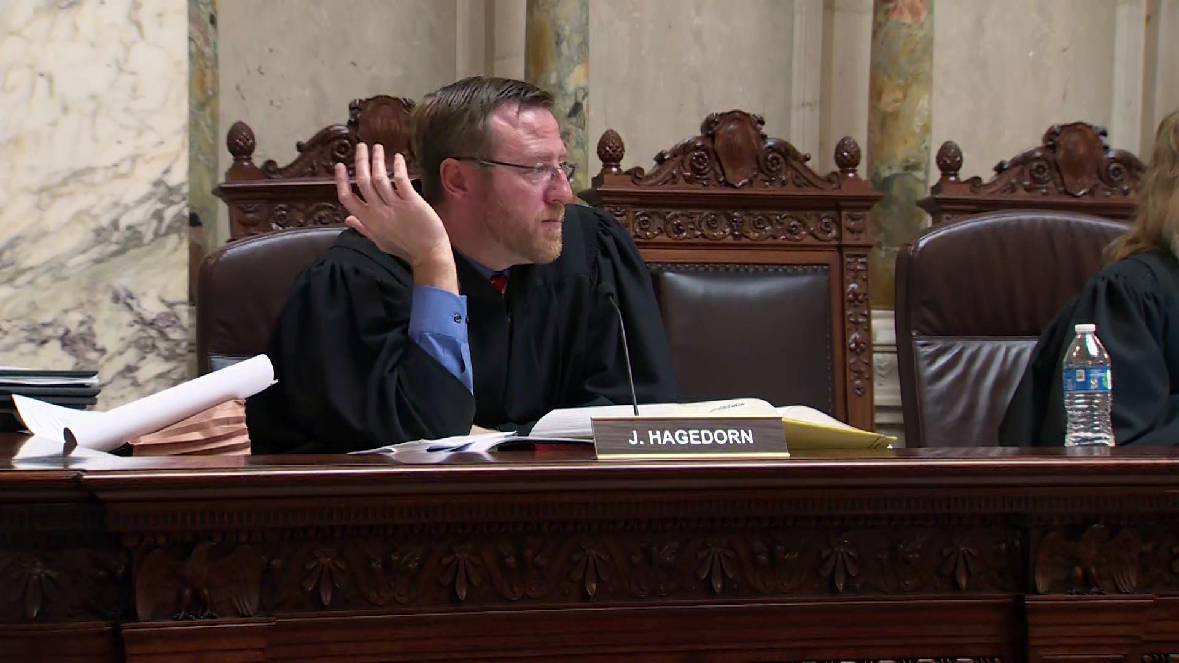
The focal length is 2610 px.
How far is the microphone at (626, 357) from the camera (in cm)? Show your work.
Opposite edges: (603, 283), (639, 415)
Physical size across the line of sight ≈ 20.8 cm
Apparent size = √((639 − 603)² + (415 − 283)²) = 137 px
Distance from the camera = focal length × physical size ÷ apparent size = 2610 × 20.8 ÷ 137 = 396.3 cm
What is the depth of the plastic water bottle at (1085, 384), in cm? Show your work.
Opposite edges: (1085, 323), (1089, 446)
Physical size across the line of sight ≈ 21.4 cm
Apparent size = √((1089 − 1085)² + (446 − 323)²) = 123 px
Distance from the camera = focal length × physical size ÷ apparent size = 2610 × 21.4 ÷ 123 = 454.1 cm
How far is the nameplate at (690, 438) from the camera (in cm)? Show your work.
Opposite edges: (592, 438), (786, 438)
Physical size across the line of sight ≈ 21.2 cm
Apparent size = 786 − 592 = 194 px
Distance from the camera = focal length × physical size ÷ apparent size = 2610 × 21.2 ÷ 194 = 285.2 cm
